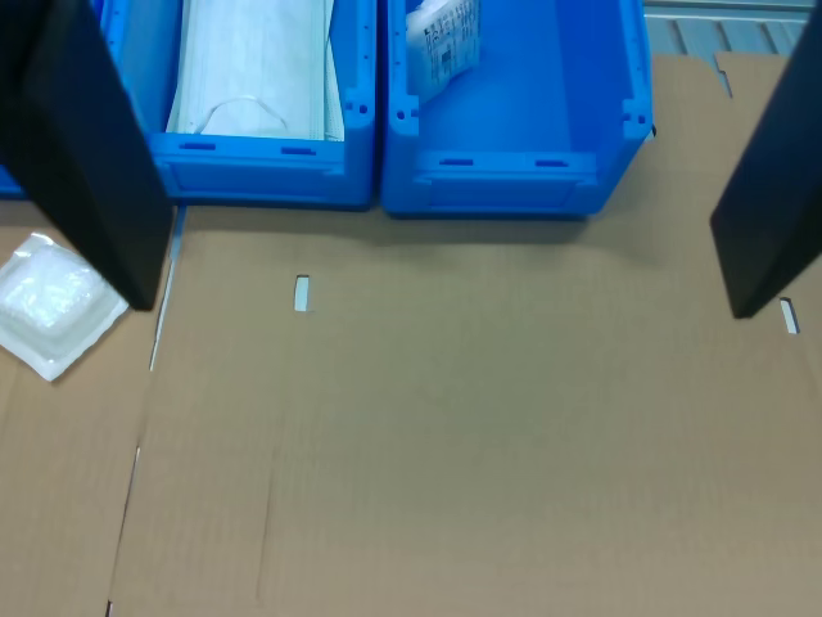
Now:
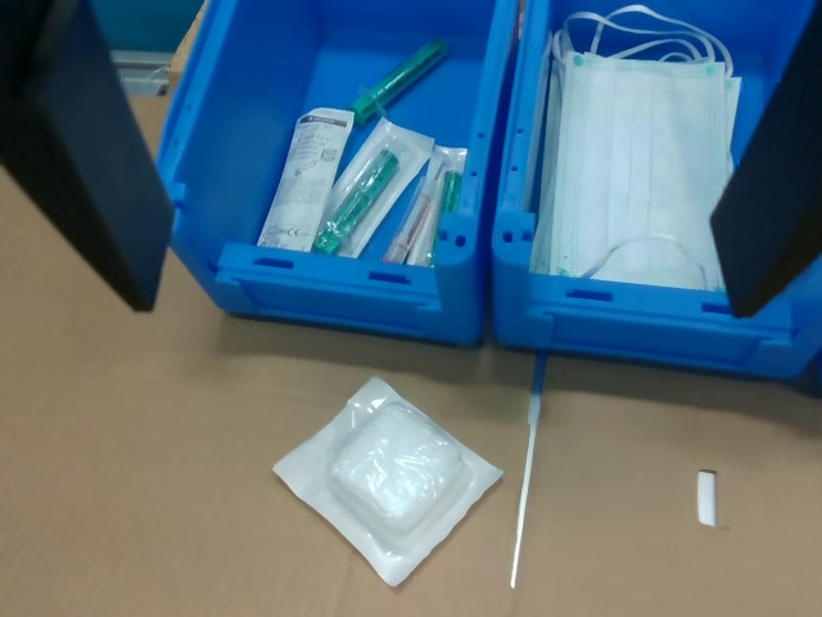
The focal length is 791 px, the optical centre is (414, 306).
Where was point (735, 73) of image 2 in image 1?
out of view
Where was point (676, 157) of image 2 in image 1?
[283, 42]
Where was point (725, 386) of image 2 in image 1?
[322, 216]
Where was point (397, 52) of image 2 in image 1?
out of view
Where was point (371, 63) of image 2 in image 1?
out of view
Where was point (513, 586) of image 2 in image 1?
[151, 370]
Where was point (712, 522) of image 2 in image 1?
[303, 309]
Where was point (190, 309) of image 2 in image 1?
out of view
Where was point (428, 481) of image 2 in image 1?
[73, 298]
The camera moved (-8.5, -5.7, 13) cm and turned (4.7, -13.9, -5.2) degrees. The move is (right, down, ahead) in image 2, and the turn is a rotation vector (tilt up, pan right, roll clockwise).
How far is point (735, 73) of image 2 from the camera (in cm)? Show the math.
In image 1: out of view, so can't triangulate
Estimated depth: about 48.8 cm
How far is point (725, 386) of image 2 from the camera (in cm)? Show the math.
In image 1: (322, 216)
Lens distortion: small
Without the rotation = (322, 216) rotated by (-4.7, 13.9, 5.2) degrees = (520, 282)
Shift in x = 520 - 725 = -205 px
Pixels from centre = 520 - 414 = 106 px
Depth = (focal length * move right - pixels from centre * move ahead) / shift = (791 * (-8.5) - 106 * 13) / (-205) = (-6723.5 - 1378) / (-205) = -8101.5 / (-205) = 39.5 cm
